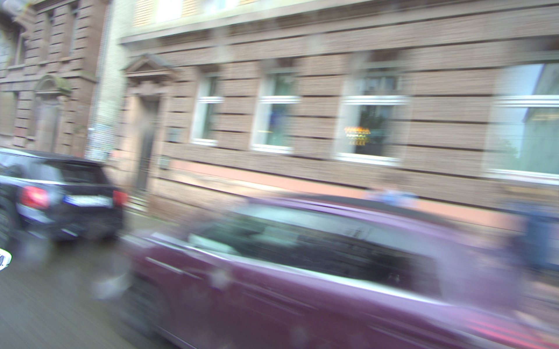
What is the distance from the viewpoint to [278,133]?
6.79m

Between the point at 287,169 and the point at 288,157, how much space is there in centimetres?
25

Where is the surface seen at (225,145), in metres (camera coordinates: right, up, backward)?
(-1.29, 0.83, -6.75)

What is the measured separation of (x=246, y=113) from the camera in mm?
6478

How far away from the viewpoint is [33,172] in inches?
162

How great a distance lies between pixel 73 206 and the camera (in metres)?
4.37

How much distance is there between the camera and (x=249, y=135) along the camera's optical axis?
21.5 feet

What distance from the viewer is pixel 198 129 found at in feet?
25.8

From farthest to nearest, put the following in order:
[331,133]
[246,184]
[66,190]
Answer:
[246,184] > [331,133] > [66,190]

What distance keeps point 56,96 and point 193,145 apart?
776 centimetres

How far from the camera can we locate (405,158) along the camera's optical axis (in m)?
4.75

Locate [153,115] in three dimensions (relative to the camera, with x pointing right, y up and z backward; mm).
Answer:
(-4132, 2105, -9334)

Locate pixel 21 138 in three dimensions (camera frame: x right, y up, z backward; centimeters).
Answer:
(-1166, 187, -1290)

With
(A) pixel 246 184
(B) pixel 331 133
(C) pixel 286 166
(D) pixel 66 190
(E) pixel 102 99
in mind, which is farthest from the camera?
(E) pixel 102 99

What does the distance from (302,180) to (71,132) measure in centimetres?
964

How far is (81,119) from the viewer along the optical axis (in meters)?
10.8

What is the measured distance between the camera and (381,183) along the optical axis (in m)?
4.89

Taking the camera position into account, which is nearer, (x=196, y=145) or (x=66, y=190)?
(x=66, y=190)

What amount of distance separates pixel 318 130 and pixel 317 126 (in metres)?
0.08

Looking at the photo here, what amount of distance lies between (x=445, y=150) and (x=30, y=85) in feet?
53.7

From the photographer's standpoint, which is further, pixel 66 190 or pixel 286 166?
pixel 286 166

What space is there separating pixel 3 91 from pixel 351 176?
1834 centimetres

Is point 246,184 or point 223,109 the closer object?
point 246,184
